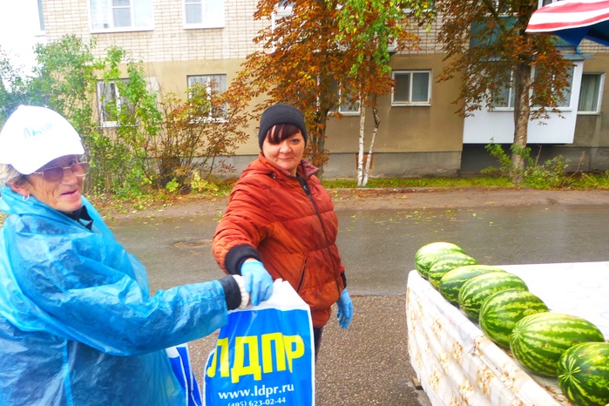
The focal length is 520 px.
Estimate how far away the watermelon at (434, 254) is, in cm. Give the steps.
Endpoints: (418, 272), (458, 245)
True size ≈ 32.3 cm
Apparent size = sqrt((458 - 418)^2 + (272 - 245)^2) = 48 px
Depth = focal length * true size / apparent size = 520 * 32.3 / 48 = 349.9 cm
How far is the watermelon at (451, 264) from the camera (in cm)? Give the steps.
Endpoints: (429, 282), (471, 257)
True size ≈ 30.8 cm
Apparent size = sqrt((471 - 429)^2 + (282 - 257)^2) = 49 px
Depth = focal length * true size / apparent size = 520 * 30.8 / 49 = 326.9 cm
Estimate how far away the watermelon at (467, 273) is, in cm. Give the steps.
Endpoints: (448, 301), (493, 266)
True size ≈ 33.0 cm
Apparent size = sqrt((493 - 448)^2 + (301 - 266)^2) = 57 px
Depth = focal length * true size / apparent size = 520 * 33.0 / 57 = 301.1 cm
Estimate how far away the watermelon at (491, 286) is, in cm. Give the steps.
Endpoints: (462, 310), (516, 275)
True size ≈ 34.2 cm
Apparent size = sqrt((516 - 462)^2 + (310 - 275)^2) = 64 px
Depth = focal length * true size / apparent size = 520 * 34.2 / 64 = 277.9 cm
